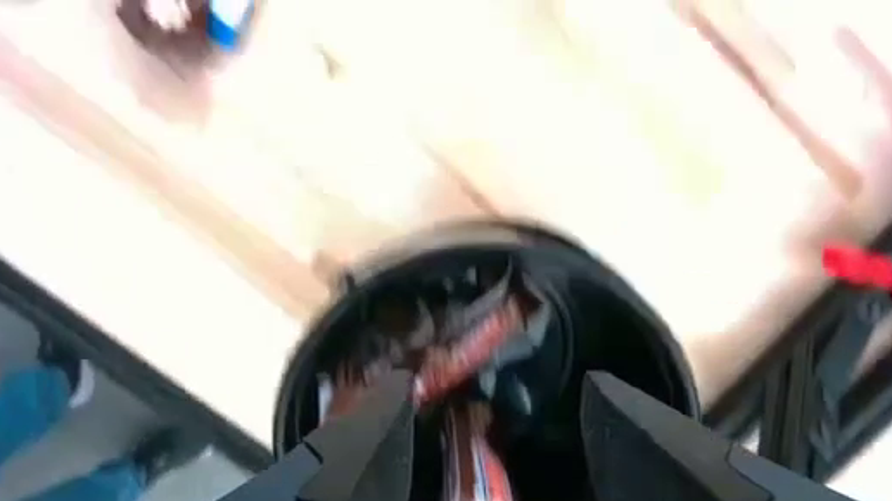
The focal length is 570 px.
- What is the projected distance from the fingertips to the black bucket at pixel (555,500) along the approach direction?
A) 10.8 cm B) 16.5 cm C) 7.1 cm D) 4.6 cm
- A
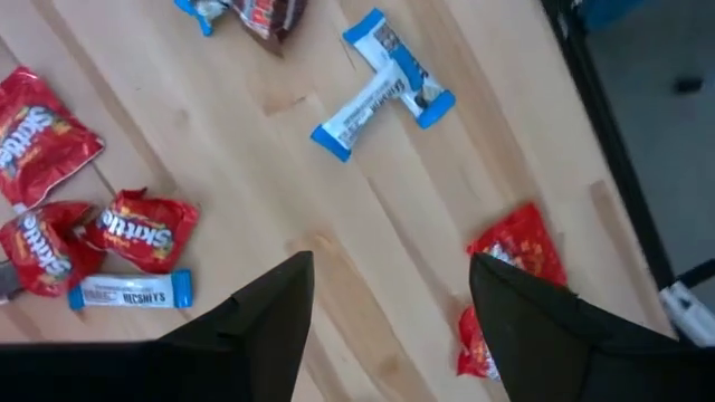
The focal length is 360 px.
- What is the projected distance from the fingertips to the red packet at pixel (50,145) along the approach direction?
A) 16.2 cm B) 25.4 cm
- A
